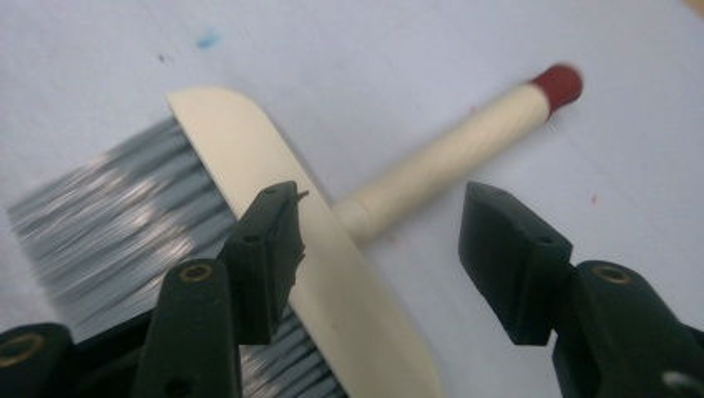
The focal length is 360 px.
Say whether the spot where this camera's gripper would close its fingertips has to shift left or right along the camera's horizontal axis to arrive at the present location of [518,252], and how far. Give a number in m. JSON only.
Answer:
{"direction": "right", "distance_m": 0.027}

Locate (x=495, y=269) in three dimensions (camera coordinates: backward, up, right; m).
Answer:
(-0.085, -0.017, 0.034)

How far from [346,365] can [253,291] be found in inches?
2.69

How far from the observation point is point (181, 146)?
15.7 centimetres

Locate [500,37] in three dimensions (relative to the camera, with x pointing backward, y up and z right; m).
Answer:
(-0.207, 0.093, 0.086)

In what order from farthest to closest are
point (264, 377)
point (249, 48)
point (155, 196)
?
1. point (249, 48)
2. point (155, 196)
3. point (264, 377)

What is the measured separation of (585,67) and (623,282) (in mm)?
194

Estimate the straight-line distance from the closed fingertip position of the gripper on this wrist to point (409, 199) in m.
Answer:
0.05

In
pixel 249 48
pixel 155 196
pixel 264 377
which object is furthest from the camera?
pixel 249 48

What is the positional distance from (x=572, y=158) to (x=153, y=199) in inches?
8.05

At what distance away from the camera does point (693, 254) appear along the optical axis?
0.18m

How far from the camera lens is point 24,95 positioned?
0.15m

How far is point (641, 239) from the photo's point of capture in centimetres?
18.3

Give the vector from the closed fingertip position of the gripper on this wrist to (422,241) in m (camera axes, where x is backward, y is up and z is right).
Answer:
(-0.051, -0.013, 0.023)

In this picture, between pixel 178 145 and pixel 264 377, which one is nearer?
pixel 264 377

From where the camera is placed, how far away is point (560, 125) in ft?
0.64

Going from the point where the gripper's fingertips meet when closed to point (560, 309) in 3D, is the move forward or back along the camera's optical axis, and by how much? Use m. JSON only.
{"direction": "back", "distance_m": 0.041}

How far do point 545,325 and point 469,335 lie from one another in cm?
8.6

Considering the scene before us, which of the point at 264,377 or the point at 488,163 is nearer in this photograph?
the point at 264,377

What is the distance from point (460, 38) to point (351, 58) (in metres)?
0.07

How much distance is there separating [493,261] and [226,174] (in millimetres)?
107

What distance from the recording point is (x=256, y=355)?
119 millimetres

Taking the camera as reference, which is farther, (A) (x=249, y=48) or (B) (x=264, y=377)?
(A) (x=249, y=48)

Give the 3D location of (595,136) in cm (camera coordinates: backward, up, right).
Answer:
(-19.7, 3.4, 13.4)

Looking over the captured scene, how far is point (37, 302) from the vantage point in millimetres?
131

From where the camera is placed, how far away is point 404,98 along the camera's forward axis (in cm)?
18.4

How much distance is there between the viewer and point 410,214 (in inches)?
6.47
